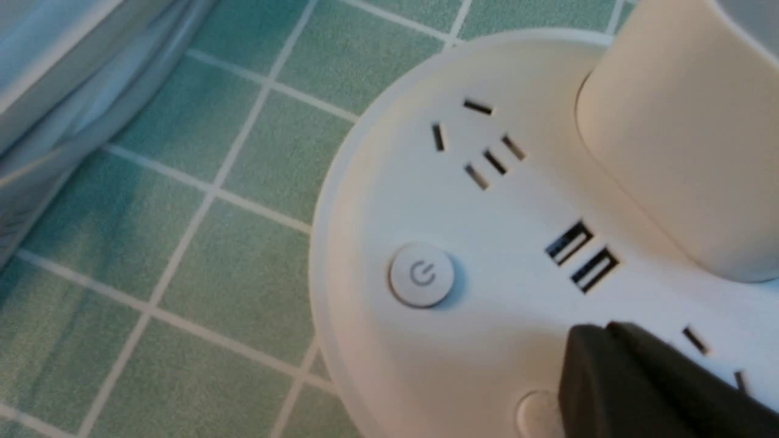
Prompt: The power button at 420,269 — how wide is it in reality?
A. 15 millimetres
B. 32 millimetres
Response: A. 15 millimetres

